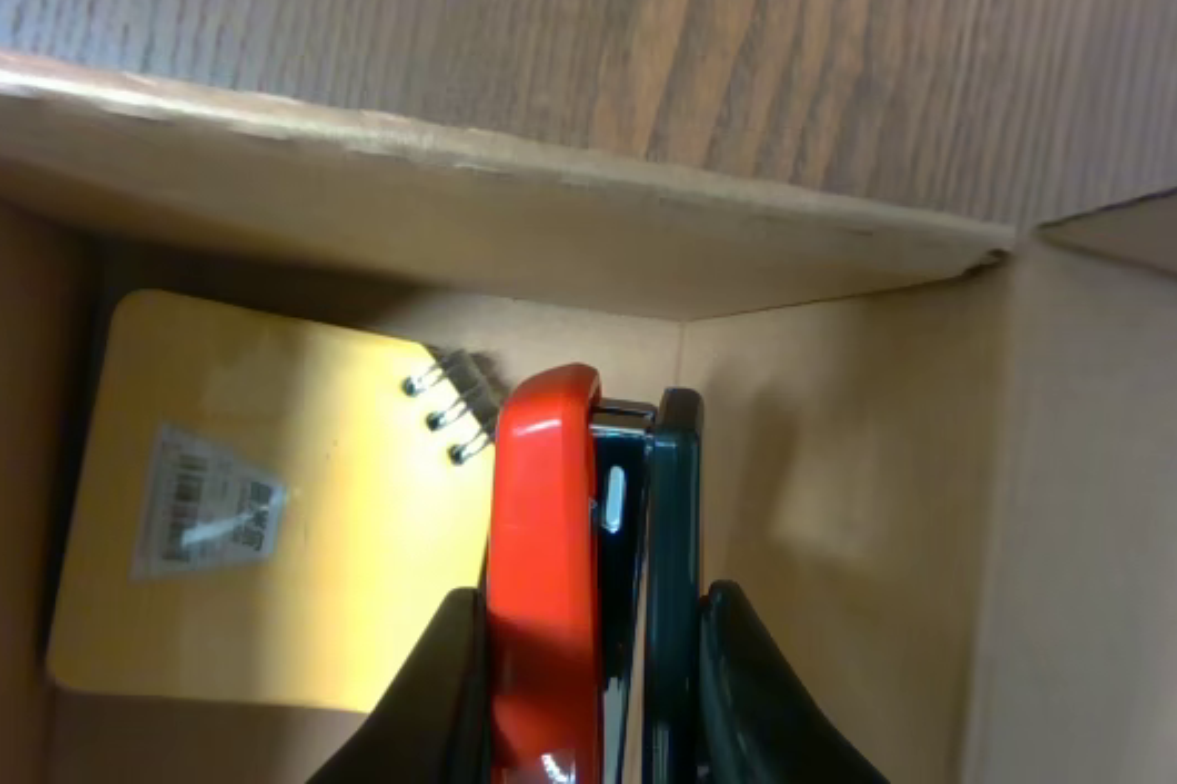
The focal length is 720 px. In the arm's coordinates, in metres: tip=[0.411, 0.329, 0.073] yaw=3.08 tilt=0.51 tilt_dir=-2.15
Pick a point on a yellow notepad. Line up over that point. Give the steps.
Yellow notepad: at (280, 525)
Going straight down, the gripper lands at: (580, 645)
Error right in the picture ≈ -0.045 m
Error up in the picture ≈ 0.005 m
Picture right, in the arm's axes = (cos(yaw), sin(yaw)) = (cos(3.08), sin(3.08)) = (-0.998, 0.062)
Picture up, in the arm's axes = (-sin(yaw), cos(yaw)) = (-0.062, -0.998)
Move = error right × picture right + error up × picture up = -0.045 × (-0.998, 0.062) + 0.005 × (-0.062, -0.998) = (0.045, -0.008) m
Target = tip + move = (0.411, 0.329) + (0.045, -0.008) = (0.456, 0.321) m
Distance to move = √(0.045² + (-0.008)²) = 0.046 m
Lined up already (within 0.02 m)? 0.046 ≥ 0.02, so no
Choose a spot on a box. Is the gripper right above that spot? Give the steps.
Box: at (1000, 496)
Going straight down, the gripper lands at: (580, 645)
Error right in the picture ≈ 0.047 m
Error up in the picture ≈ 0.022 m
Picture right, in the arm's axes = (cos(yaw), sin(yaw)) = (cos(3.08), sin(3.08)) = (-0.998, 0.062)
Picture up, in the arm's axes = (-sin(yaw), cos(yaw)) = (-0.062, -0.998)
Move = error right × picture right + error up × picture up = 0.047 × (-0.998, 0.062) + 0.022 × (-0.062, -0.998) = (-0.048, -0.019) m
Target = tip + move = (0.411, 0.329) + (-0.048, -0.019) = (0.363, 0.310) m
Distance to move = √((-0.048)² + (-0.019)²) = 0.052 m
Lined up (within 0.02 m)? 0.052 ≥ 0.02, so no
